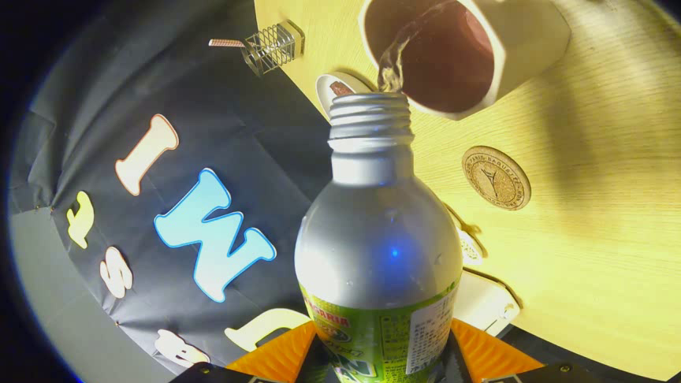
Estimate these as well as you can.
Is the bottle at pixel <378, 263> nearer to the point the photo was taken from than the coaster at pixel <496, 177>? Write 1 for yes and 0 for no.
Answer:
1
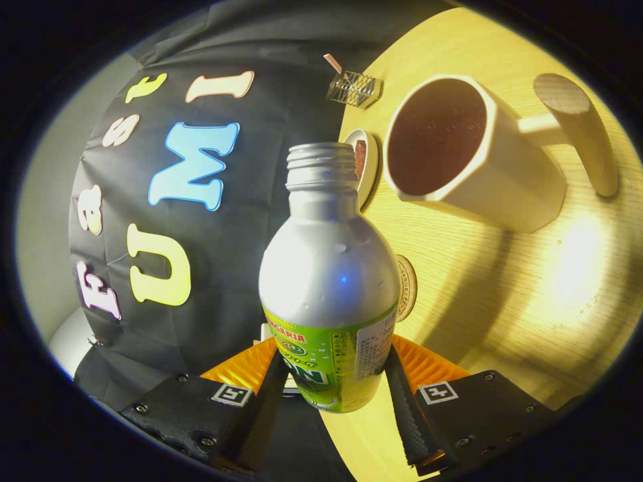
Is the silver bottle at pixel <330, 281> nearer to the point the photo was taken from than point <455, 335>? Write 1 for yes and 0 for no.
Answer:
1
